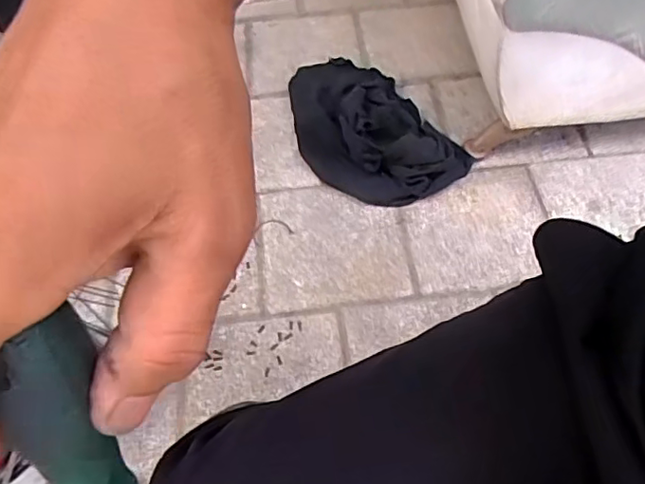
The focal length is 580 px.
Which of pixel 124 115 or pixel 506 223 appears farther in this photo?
pixel 506 223

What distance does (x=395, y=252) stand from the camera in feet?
3.243

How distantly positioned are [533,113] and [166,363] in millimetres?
956

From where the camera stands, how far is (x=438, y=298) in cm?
94.7

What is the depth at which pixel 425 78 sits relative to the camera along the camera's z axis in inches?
48.54

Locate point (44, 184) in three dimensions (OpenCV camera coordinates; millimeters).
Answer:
(-66, -14, 138)

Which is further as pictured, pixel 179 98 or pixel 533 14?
pixel 533 14

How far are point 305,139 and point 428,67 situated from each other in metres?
0.340

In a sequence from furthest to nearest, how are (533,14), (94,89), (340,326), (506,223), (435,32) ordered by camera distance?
(435,32), (506,223), (340,326), (533,14), (94,89)

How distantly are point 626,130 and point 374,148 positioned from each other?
1.579 feet

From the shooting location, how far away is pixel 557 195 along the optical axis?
1.061 metres

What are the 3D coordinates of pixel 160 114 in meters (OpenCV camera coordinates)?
(-0.043, -0.034, 0.155)

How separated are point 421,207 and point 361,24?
0.518m

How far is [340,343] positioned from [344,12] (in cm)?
78.1

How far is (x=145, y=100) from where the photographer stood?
0.504 ft

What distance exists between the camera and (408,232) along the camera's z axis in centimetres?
101.0

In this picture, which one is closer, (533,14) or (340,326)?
(533,14)

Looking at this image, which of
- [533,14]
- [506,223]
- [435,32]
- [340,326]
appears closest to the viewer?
[533,14]

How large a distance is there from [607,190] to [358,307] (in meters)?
0.517

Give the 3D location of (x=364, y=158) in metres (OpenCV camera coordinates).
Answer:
(0.076, -0.150, 1.057)

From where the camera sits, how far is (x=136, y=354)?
6.38 inches

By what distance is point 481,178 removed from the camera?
106.5cm

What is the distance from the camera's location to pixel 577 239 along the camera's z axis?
0.461m
